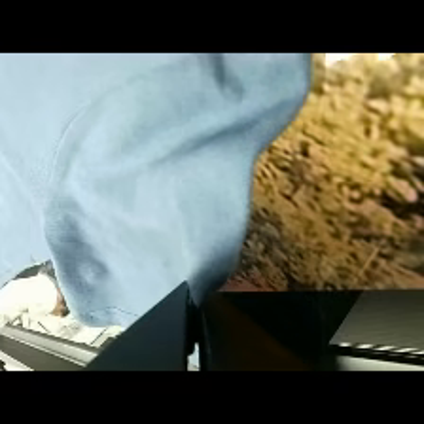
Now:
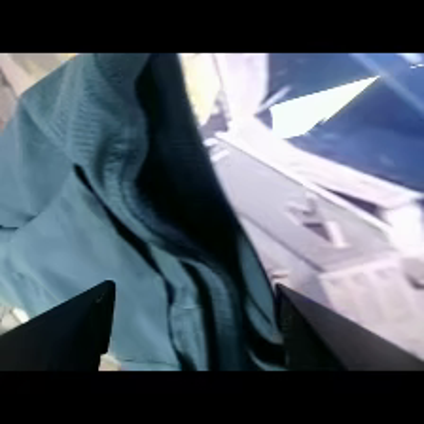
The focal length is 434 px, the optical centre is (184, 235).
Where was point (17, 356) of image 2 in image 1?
on the gripper
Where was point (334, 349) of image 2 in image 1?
on the gripper
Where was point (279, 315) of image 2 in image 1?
on the gripper
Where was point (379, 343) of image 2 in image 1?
on the gripper
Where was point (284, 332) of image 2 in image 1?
on the gripper
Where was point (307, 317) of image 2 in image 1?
on the gripper
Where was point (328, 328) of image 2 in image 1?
on the gripper
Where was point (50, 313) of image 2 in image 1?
on the gripper
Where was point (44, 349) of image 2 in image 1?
on the gripper
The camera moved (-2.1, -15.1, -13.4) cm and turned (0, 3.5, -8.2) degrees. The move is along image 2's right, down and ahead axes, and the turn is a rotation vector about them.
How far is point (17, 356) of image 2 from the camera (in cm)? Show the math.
In image 1: it moves with the camera, so can't triangulate
Depth by eye ≈ 10.2 cm
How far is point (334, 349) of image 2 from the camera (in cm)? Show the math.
In image 1: it moves with the camera, so can't triangulate
Depth by eye ≈ 11.4 cm
